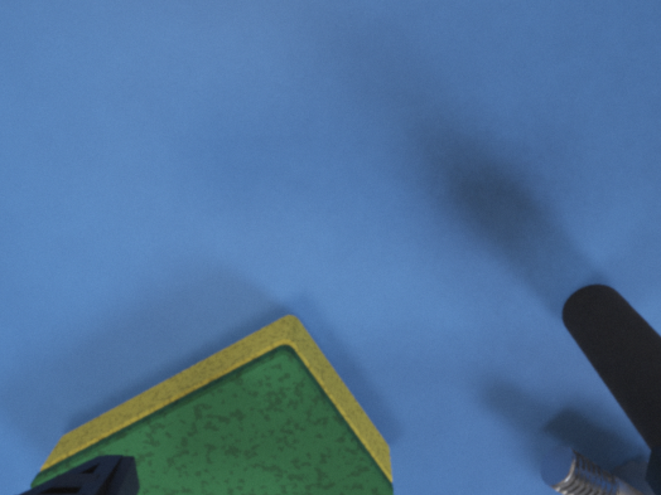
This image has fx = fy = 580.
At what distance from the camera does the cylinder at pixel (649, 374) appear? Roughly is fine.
6 inches.
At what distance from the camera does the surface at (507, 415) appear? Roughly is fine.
9 inches.
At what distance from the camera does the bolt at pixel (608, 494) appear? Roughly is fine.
8 inches.
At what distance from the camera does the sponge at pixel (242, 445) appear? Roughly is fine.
8 inches.
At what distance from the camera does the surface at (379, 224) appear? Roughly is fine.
8 inches.
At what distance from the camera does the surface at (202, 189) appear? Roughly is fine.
8 inches.
